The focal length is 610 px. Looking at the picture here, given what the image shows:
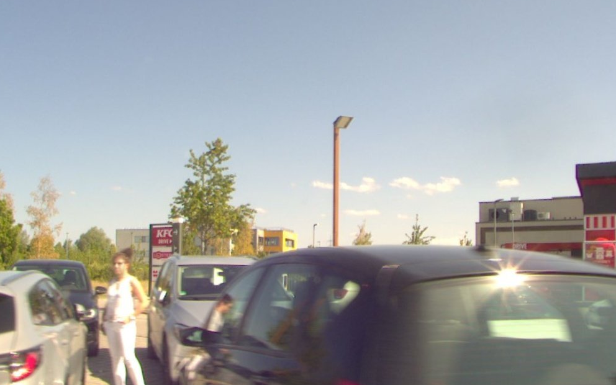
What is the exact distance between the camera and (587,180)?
33.2 metres

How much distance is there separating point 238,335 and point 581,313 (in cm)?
165

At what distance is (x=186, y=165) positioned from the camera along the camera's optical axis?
2252cm

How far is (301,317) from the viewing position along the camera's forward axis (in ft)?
8.59

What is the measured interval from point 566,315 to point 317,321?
4.19ft

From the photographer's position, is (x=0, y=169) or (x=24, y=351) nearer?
(x=24, y=351)

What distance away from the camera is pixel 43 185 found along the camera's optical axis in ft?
164

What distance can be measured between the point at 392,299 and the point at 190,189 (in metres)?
21.4

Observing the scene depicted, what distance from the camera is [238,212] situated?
22604 millimetres

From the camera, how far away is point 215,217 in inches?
851

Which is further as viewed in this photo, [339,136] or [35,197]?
[35,197]

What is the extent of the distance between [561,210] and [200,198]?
55.9 m

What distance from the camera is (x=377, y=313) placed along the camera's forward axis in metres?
2.16

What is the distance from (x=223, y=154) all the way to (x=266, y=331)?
20303 mm

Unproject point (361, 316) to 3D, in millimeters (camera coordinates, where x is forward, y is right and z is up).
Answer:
(2121, 181, -416)

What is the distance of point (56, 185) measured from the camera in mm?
50762

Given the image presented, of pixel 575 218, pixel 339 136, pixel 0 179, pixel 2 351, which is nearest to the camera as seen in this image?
pixel 2 351

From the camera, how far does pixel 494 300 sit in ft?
6.76

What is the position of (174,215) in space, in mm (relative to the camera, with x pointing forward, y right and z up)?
(22385, -4989, -834)

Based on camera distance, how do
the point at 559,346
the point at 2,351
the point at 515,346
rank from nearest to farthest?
the point at 559,346
the point at 515,346
the point at 2,351

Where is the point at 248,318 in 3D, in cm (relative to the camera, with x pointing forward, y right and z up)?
(313, -31, -63)

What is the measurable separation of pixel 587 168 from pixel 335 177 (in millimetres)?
18176
